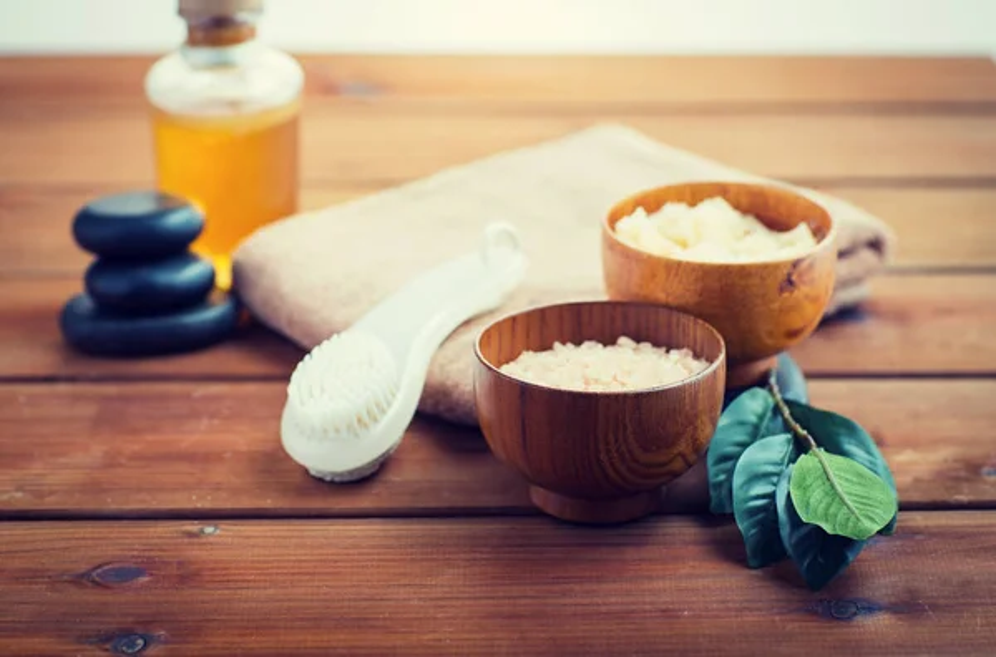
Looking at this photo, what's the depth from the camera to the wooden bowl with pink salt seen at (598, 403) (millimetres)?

829 millimetres

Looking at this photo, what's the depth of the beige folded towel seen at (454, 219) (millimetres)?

1136 millimetres

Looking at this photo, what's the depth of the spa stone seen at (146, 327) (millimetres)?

1036 millimetres

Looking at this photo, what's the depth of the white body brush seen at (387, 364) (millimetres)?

931 millimetres

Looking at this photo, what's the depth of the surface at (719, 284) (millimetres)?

916 millimetres

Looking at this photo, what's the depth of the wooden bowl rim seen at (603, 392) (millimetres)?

829 millimetres

